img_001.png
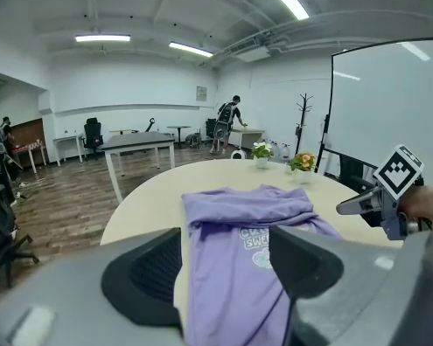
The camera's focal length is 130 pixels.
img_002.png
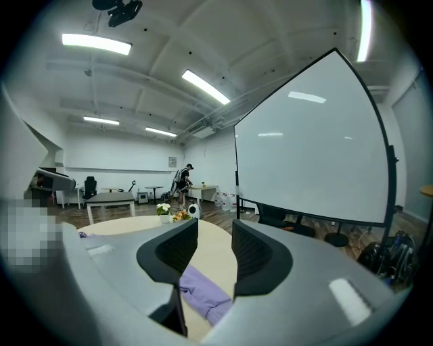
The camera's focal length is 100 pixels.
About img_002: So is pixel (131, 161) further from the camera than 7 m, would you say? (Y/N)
N
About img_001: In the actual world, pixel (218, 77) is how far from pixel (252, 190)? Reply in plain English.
Somewhere around 5.65 m.
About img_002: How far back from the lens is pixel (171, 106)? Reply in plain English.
Approximately 2.97 m.
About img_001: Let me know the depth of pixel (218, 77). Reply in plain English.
Roughly 4.55 m from the viewpoint.
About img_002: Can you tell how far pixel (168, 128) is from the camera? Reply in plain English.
Its depth is about 3.85 m.
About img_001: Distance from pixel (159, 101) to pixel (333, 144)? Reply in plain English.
About 4.67 m.
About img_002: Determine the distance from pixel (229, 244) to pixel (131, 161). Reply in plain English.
I'd say 4.97 m.
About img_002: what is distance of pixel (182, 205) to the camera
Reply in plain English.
Its depth is about 3.27 m.
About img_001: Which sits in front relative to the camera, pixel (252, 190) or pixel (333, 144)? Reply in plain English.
The nearer one is pixel (252, 190).
